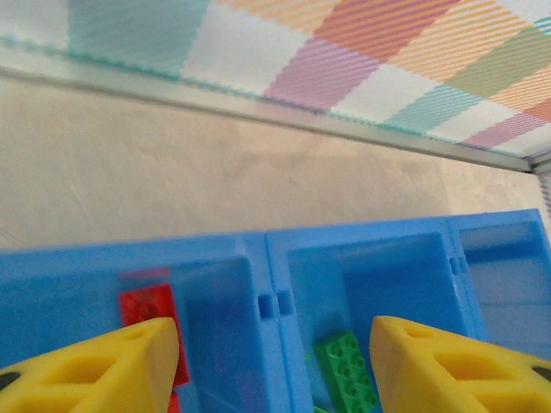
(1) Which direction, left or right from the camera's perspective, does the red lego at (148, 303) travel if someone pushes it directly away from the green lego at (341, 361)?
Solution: left
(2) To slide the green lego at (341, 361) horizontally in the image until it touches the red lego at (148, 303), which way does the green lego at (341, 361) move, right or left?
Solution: left
